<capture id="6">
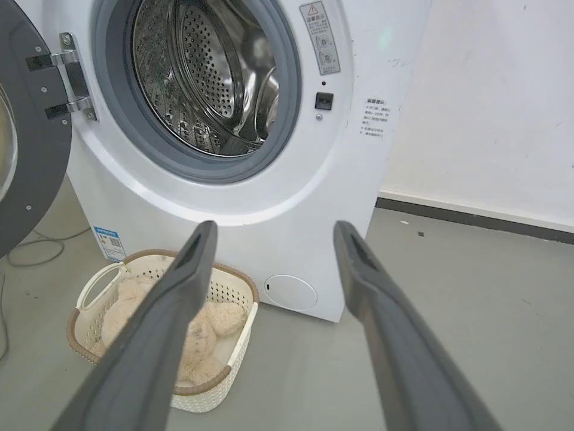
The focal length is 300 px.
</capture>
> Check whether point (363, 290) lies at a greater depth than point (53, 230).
No.
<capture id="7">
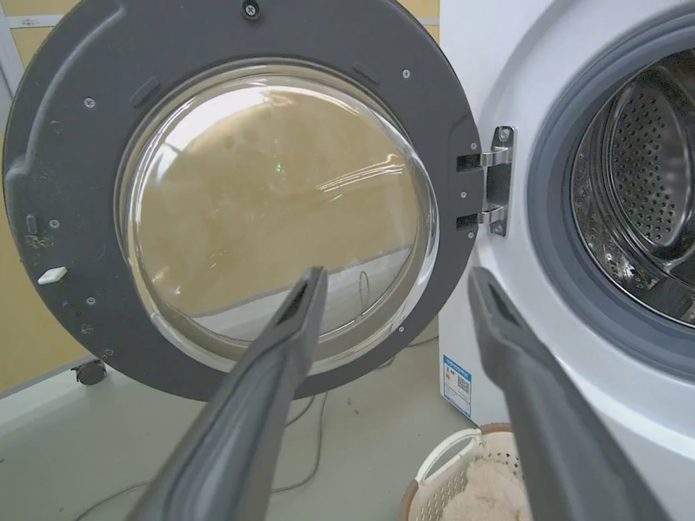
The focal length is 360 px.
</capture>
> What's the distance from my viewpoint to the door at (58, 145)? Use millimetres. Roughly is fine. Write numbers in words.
Two hundred ninety-five millimetres.
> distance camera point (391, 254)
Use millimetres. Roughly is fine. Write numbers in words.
Three hundred sixty-two millimetres.
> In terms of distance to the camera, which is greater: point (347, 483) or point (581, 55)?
Point (347, 483).
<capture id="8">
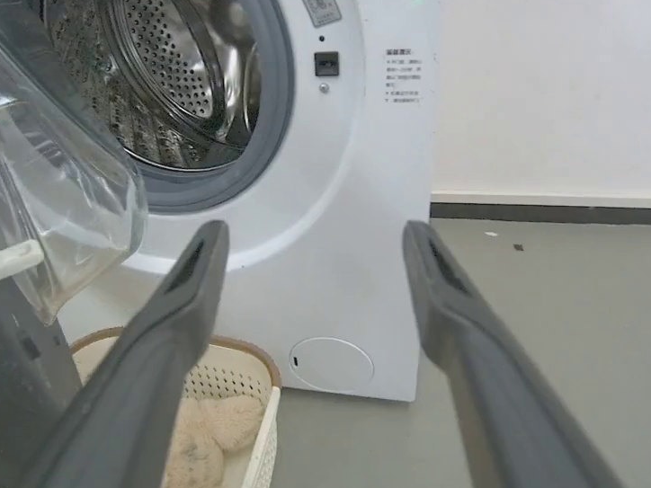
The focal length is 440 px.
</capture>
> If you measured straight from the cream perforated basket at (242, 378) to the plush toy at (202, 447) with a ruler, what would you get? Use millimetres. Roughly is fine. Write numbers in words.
Ninety-five millimetres.
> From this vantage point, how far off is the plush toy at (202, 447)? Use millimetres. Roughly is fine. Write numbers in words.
Five hundred eleven millimetres.
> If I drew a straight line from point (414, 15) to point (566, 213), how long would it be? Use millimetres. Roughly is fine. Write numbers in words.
Seven hundred seventy-two millimetres.
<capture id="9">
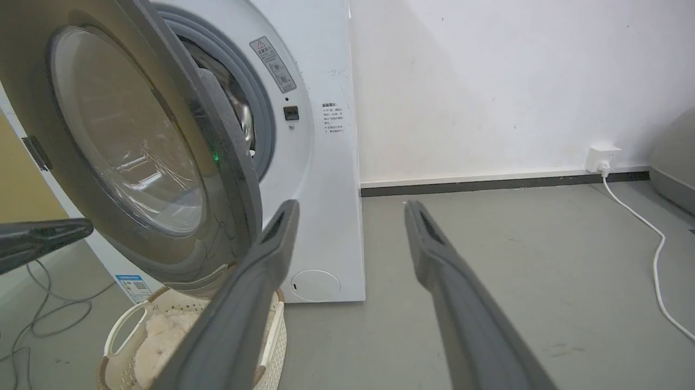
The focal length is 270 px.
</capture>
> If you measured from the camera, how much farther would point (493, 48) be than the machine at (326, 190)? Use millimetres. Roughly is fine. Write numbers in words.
Three hundred twenty-three millimetres.
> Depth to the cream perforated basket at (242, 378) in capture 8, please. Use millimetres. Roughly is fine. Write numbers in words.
Five hundred eighty millimetres.
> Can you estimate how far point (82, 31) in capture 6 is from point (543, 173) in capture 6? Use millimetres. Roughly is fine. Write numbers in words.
One thousand one hundred thirty-three millimetres.
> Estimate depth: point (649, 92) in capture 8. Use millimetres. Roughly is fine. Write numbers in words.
Eight hundred one millimetres.
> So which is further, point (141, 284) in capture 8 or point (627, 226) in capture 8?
Point (627, 226) in capture 8.
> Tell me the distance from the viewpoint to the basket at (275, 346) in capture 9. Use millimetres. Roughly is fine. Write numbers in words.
Four hundred forty-four millimetres.
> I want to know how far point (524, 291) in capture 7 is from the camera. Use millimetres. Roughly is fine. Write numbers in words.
Four hundred fifty-four millimetres.
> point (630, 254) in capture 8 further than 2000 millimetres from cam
No.
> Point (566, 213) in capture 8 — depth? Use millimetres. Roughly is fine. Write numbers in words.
Nine hundred fifty-six millimetres.
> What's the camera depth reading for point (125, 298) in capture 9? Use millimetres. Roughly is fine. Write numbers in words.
Seven hundred thirty-four millimetres.
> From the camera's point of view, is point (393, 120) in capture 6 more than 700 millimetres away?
No.
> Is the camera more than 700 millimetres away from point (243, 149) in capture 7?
No.
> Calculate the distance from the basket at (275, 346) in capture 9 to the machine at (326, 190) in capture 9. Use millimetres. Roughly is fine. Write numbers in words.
Two hundred eighty-one millimetres.
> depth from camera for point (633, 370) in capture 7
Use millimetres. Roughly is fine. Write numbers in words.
Three hundred fifty-four millimetres.
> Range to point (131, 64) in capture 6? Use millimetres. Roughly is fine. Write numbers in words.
Four hundred eighty-five millimetres.
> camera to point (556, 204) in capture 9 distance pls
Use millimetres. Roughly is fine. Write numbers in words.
Nine hundred twenty-nine millimetres.
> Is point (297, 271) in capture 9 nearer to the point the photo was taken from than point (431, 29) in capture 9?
Yes.
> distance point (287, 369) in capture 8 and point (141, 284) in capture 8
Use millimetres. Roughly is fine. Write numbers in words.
Two hundred twenty-eight millimetres.
